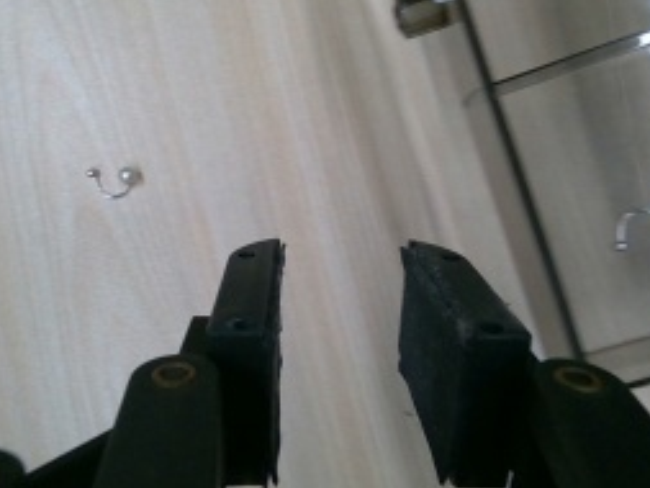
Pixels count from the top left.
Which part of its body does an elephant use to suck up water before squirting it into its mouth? An elephant uses its trunk to suck up water.
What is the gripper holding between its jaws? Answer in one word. Nothing
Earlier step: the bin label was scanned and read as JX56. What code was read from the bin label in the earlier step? The bin label was read as JX56.
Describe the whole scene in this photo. Two dark gripper jaws reach over a pale surface with a wood-grain look. A small curved metallic item with a ball at each end lies to the left. On the right is a clear, see-through structure with dark edges, with another curved shiny item visible in that area.
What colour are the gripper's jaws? The gripper's jaws are black.
7.1 cm: is the spot at pixel (116, 175) farther than that from the camera? yes
